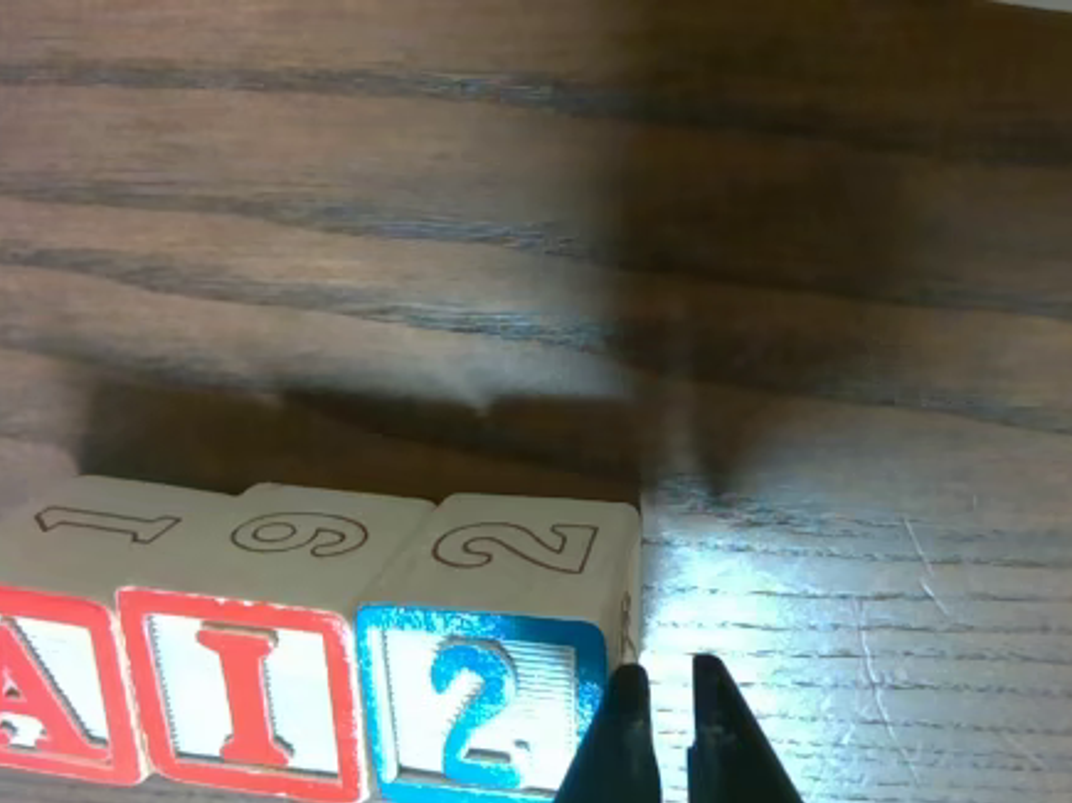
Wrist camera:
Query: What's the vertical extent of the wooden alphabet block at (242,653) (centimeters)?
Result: 3.0 cm
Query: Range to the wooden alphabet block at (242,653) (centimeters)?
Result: 9.5 cm
